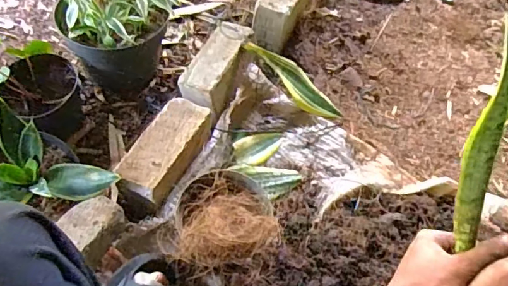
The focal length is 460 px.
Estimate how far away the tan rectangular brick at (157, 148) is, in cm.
78.5
